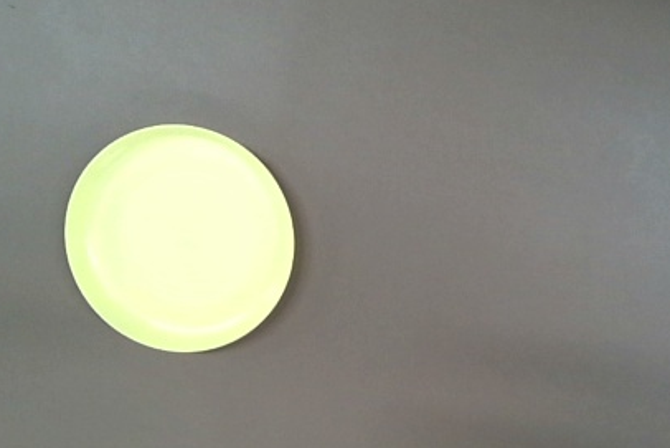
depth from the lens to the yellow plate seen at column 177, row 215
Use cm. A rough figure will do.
52
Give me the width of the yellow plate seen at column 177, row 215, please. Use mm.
184
